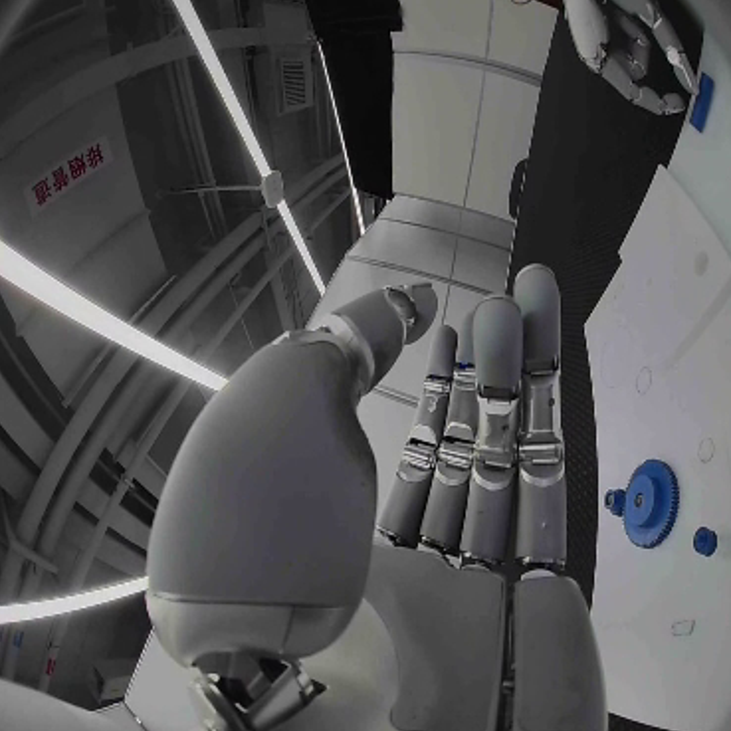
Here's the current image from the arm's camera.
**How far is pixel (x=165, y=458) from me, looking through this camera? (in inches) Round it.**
79 inches

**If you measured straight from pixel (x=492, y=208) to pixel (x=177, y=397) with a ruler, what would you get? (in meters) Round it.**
2.89 meters

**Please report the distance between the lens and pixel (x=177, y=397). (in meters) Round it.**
1.83 meters

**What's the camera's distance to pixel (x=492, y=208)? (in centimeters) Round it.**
202 centimeters

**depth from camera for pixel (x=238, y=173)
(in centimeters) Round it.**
260 centimeters

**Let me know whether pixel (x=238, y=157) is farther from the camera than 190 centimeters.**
Yes

